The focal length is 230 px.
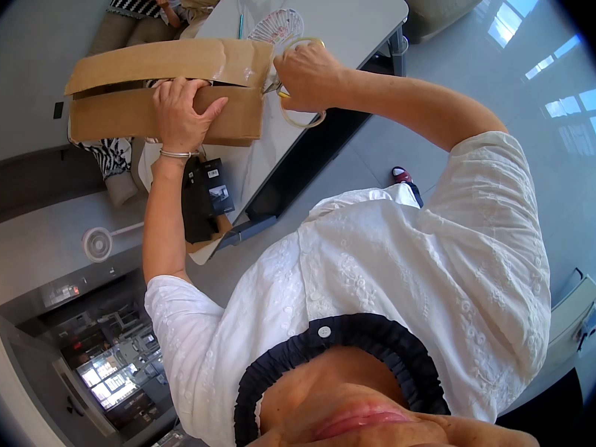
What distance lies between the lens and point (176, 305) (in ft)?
0.808

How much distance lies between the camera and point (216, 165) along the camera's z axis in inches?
26.82

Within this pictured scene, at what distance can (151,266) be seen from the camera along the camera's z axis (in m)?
0.279

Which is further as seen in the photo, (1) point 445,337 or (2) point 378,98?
(2) point 378,98

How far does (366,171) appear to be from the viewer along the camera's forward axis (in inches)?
48.48

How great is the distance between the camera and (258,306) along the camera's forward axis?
22.3 cm

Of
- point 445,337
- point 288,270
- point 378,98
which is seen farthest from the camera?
point 288,270

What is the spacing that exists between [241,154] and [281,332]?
2.109 ft

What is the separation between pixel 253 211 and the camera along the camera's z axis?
1.370 metres

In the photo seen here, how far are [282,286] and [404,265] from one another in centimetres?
12.4

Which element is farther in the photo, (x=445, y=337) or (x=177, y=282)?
(x=177, y=282)

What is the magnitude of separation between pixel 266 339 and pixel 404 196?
1.078 feet

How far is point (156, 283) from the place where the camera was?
0.266 m

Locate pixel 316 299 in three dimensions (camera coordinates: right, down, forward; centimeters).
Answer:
(1.8, 7.0, 20.5)

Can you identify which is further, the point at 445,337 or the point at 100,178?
the point at 100,178

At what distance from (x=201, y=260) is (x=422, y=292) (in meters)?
0.989

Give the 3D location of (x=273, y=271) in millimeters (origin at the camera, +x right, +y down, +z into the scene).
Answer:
(-27, 55, 255)

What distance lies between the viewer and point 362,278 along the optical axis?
18.4cm

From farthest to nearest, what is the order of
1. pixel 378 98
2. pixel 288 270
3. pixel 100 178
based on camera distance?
1. pixel 100 178
2. pixel 288 270
3. pixel 378 98

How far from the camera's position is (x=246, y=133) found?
0.319 m

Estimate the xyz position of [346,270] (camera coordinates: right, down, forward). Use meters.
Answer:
(0.045, 0.043, 0.201)

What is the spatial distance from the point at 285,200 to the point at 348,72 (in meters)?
1.275

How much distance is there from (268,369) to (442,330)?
5.23 inches
